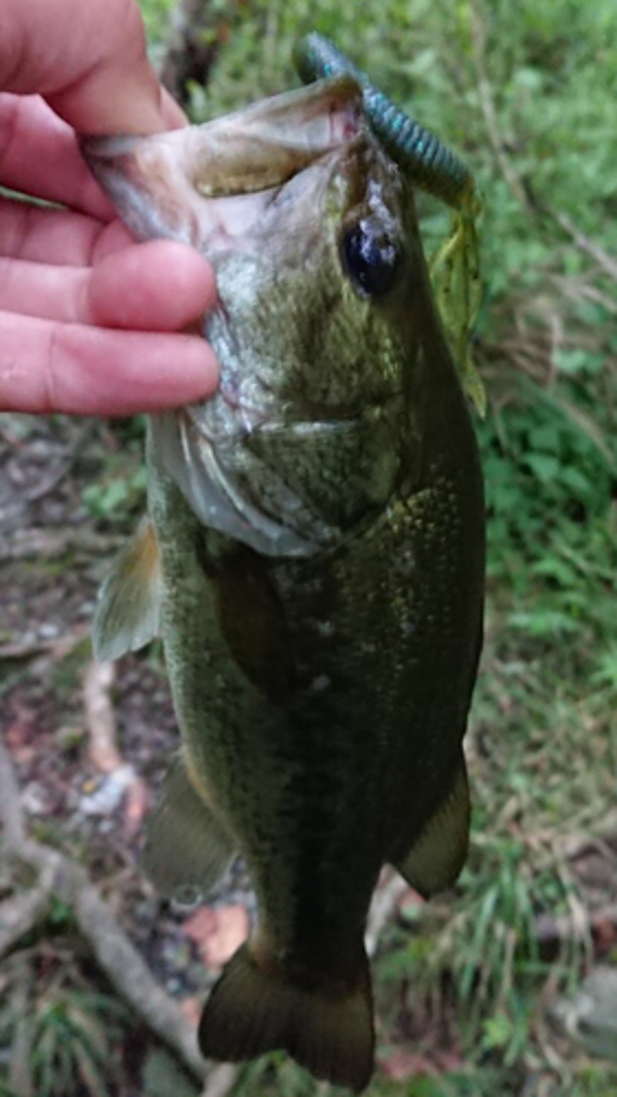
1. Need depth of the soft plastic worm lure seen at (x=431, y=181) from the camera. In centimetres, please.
It's 34.7 centimetres away.
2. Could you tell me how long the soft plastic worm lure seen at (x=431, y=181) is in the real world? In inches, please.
Around 3.5 inches, longest side.
